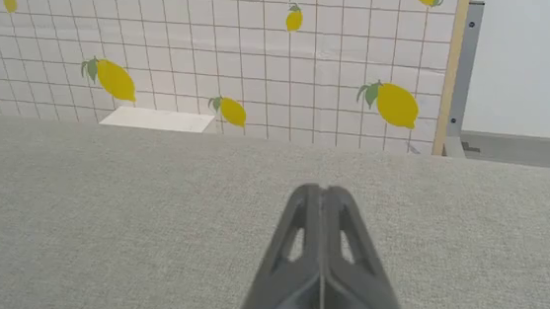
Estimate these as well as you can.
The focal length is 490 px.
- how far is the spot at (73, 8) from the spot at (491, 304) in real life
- 88.4 cm
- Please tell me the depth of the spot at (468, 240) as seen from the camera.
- 31.6 cm
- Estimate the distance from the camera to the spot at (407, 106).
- 83.7 cm
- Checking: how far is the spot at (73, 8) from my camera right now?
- 90.9 cm
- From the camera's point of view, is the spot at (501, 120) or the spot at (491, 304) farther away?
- the spot at (501, 120)
